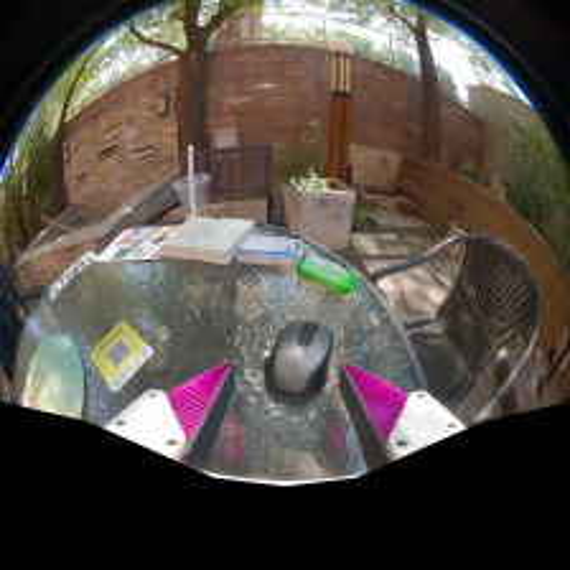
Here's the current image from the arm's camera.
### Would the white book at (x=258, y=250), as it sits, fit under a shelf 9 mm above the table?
No

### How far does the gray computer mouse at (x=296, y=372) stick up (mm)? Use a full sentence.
As it sits, the gray computer mouse at (x=296, y=372) is 37 mm tall.

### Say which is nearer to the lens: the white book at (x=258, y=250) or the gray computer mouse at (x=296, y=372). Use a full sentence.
Looking at the white book at (x=258, y=250) and the gray computer mouse at (x=296, y=372), what sits nearer the lens is the gray computer mouse.

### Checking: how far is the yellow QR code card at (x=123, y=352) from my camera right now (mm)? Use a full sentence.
Seen from the camera, the yellow QR code card at (x=123, y=352) lies at a depth of 222 mm.

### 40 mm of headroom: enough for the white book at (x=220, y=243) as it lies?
Yes

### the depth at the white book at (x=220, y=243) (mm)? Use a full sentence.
The range from the camera to the white book at (x=220, y=243) is 372 mm.

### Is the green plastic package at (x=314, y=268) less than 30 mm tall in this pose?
Yes

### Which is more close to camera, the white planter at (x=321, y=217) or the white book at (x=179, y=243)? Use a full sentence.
Weighing the white planter at (x=321, y=217) against the white book at (x=179, y=243) for camera distance, the nearer is the white book.

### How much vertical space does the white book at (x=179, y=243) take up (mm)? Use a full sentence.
In this pose, the height of the white book at (x=179, y=243) is 30 mm.

